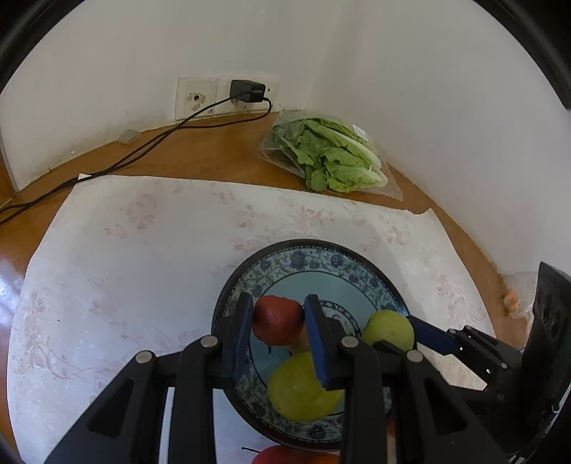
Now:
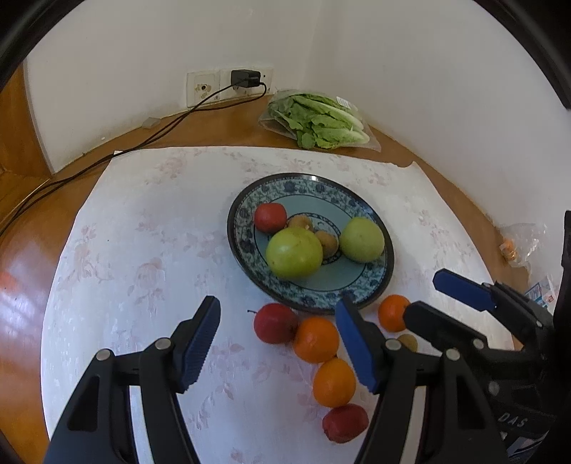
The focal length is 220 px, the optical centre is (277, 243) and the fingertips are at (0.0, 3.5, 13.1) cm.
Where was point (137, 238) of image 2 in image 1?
[92, 327]
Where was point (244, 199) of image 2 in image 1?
[236, 286]
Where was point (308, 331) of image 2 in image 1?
out of view
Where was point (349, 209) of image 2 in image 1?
[369, 291]
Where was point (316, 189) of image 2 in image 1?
[332, 262]
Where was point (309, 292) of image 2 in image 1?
[317, 419]
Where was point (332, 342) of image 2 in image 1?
out of view
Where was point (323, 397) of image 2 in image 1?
out of view
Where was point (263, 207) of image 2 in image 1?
[263, 302]
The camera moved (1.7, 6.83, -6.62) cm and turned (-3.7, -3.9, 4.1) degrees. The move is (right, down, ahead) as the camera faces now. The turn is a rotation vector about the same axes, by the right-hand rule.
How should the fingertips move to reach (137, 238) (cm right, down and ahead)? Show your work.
Match in image 1: (92, 327)
Lens distortion: too large to triangulate
Estimated depth ~ 19.0 cm
Right of the camera ~ -14.1 cm
Down from the camera ~ -0.5 cm
From the fingertips = (right, down, depth) - fingertips = (-14.1, -0.5, 19.0) - (0.0, 3.5, 13.1) = (-14.1, -4.0, 5.9) cm
If I closed now, would that point be between the fingertips? no
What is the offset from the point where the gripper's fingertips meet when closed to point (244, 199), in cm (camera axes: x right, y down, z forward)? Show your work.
Match in image 1: (236, 286)
Lens distortion: small
With the camera's turn undone = (236, 286) rotated by (3.7, 3.9, -4.1) degrees = (254, 273)
Shift in y = 273 - 199 = 74 px
Pixels from centre = 273 - 243 = 30 px
Depth = (focal length * move down - pixels from centre * move ahead) / shift = (220 * 6.83 - 30 * (-6.62)) / 74 = (1502.6 - (-198.6)) / 74 = 1701.2 / 74 = 23.0 cm
Right of the camera = (x - centre x) * depth / focal length = (244 - 277) * 23.0 / 220 = -3.5 cm
Down from the camera = (y - centre y) * depth / focal length = (199 - 243) * 23.0 / 220 = -4.6 cm
From the fingertips = (right, down, depth) - fingertips = (-3.5, -4.6, 23.0) - (0.0, 3.5, 13.1) = (-3.5, -8.1, 9.9) cm
If I closed now, would that point be between the fingertips? no
